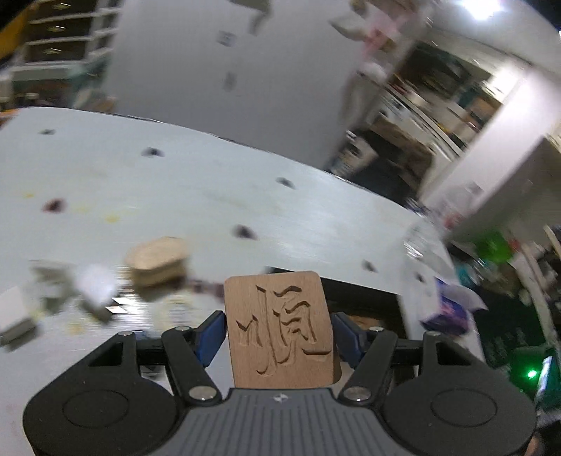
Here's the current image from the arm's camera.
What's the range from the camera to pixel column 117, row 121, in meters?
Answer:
Approx. 0.404 m
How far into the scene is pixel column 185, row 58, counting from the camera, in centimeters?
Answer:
Approx. 76.0 cm
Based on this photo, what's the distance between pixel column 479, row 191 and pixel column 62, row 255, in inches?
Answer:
Approx. 28.0 in
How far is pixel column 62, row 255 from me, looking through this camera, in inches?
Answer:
Approx. 9.3 in
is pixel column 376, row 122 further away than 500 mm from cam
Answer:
Yes
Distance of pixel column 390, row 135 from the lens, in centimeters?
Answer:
Approx. 100.0 cm
